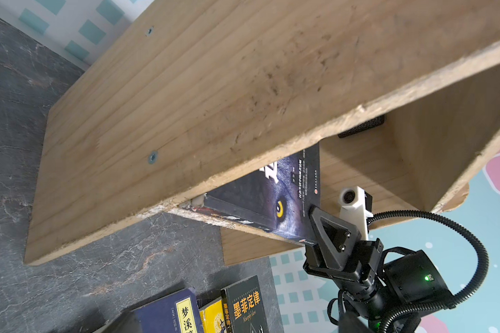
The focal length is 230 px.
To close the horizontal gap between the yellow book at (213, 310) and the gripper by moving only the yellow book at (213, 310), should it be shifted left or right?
right
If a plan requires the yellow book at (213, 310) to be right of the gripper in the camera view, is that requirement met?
no
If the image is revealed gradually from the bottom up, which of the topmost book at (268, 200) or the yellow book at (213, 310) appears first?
the yellow book
